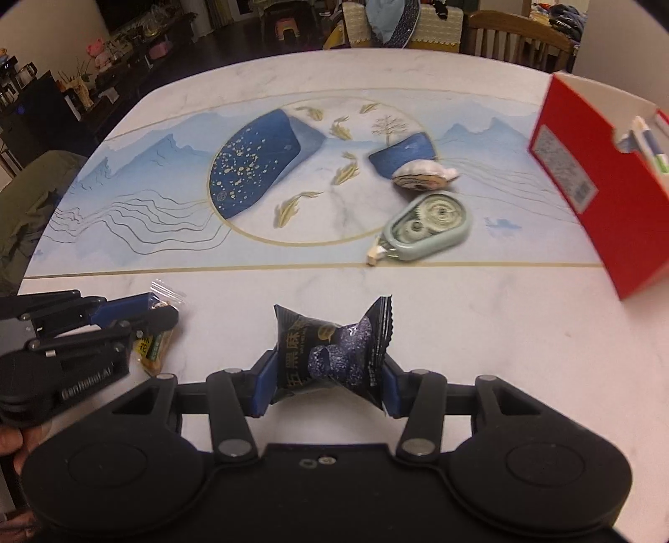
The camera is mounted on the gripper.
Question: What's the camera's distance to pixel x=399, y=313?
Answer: Depth: 8.5in.

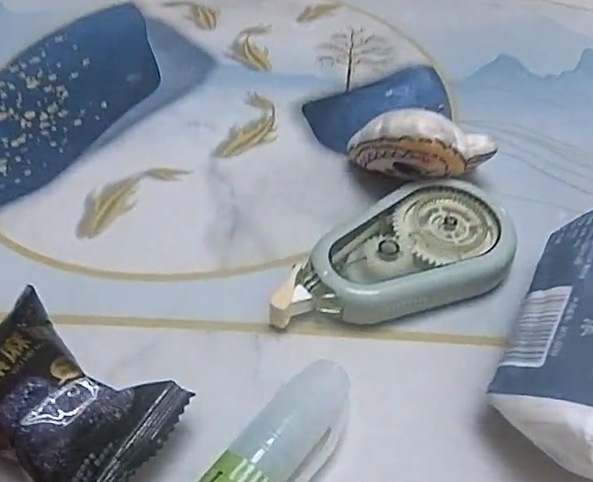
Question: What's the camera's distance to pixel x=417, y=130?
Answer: Depth: 9.2in.

